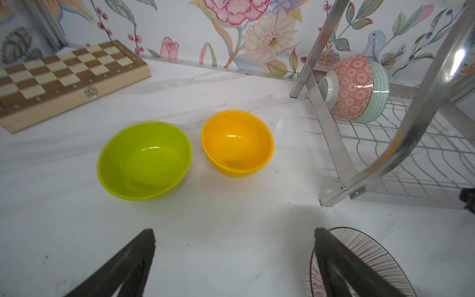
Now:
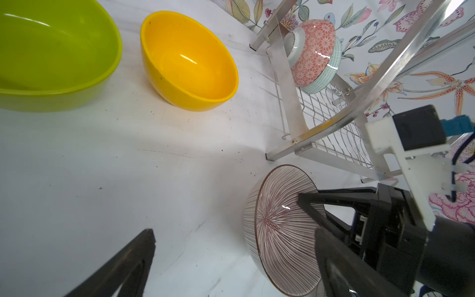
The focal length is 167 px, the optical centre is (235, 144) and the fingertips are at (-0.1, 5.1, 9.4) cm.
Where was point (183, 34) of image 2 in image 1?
[228, 122]
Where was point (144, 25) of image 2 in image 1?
[202, 131]
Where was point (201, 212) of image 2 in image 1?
[258, 266]
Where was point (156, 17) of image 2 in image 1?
[210, 122]
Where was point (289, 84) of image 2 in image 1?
[331, 126]
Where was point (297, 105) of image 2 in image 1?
[342, 147]
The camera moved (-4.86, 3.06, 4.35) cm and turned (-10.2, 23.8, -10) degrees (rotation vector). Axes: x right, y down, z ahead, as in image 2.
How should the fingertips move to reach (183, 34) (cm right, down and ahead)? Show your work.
Same point in image 1: (228, 122)
Lens distortion: small, but non-square pixels can throw off triangulation
Depth ≈ 20.5 cm
Right of the camera ≈ -6.3 cm
Down from the camera ≈ -12.6 cm
Offset = (right, down, depth) − fingertips = (-6.3, -12.6, 20.5) − (-0.1, 5.1, 9.4) = (-6.2, -17.7, 11.1) cm
Would the fingertips close on that exact spot? no
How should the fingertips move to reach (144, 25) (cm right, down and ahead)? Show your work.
Same point in image 1: (202, 131)
Lens distortion: small, but non-square pixels can throw off triangulation
Depth ≈ 15.6 cm
Right of the camera ≈ -8.5 cm
Down from the camera ≈ -10.4 cm
Offset = (right, down, depth) − fingertips = (-8.5, -10.4, 15.6) − (-0.1, 5.1, 9.4) = (-8.4, -15.5, 6.2) cm
Would the fingertips close on that exact spot? no
